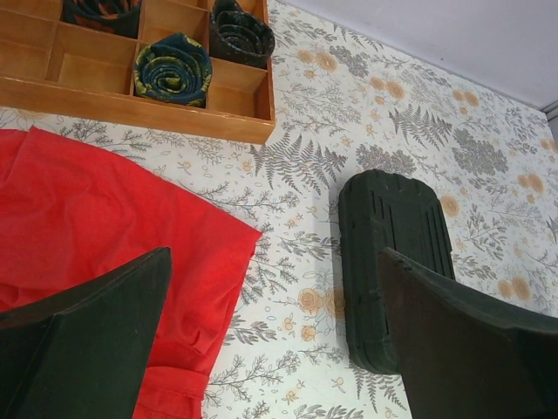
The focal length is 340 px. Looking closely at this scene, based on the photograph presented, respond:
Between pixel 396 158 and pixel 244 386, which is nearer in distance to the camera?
pixel 244 386

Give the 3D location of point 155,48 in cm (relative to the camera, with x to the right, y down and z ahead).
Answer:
(-14.8, -19.6, 39.6)

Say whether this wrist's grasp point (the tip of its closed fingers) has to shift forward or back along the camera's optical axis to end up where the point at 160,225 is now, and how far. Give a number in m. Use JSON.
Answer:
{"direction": "forward", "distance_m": 0.204}

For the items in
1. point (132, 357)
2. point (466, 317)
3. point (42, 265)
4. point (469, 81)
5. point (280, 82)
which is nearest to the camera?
point (466, 317)

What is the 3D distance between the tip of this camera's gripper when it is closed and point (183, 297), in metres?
0.202

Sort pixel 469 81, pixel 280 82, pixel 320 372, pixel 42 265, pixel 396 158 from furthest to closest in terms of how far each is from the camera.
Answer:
1. pixel 469 81
2. pixel 396 158
3. pixel 280 82
4. pixel 320 372
5. pixel 42 265

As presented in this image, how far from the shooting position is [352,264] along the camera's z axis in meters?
0.413

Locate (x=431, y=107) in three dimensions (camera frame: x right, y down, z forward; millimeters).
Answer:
(293, -208, 655)

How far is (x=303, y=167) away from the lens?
48.5 centimetres

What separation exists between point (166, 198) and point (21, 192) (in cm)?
12.9

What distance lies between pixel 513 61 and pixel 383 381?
2.399 feet

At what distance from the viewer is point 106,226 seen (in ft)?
1.077

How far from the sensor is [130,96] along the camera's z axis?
36.9cm

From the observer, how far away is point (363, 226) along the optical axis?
412mm

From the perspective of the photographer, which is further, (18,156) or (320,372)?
(320,372)

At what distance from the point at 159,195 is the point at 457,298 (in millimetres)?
335

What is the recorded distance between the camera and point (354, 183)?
1.450 feet

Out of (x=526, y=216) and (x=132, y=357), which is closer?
(x=132, y=357)

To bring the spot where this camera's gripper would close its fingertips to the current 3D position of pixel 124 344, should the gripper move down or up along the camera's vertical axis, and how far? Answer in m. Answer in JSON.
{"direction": "down", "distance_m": 0.022}

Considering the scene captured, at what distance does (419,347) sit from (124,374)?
0.094 metres

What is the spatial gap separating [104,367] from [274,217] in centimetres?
34.8

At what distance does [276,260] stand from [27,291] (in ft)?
0.816

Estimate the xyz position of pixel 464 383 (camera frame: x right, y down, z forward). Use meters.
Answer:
(0.045, 0.041, 0.081)

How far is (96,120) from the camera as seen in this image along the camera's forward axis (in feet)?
1.295

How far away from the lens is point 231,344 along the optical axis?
36.2 cm

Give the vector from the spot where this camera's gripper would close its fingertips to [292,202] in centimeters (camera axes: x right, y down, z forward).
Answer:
(1.9, -3.6, 30.7)

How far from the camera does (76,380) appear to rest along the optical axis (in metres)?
0.081
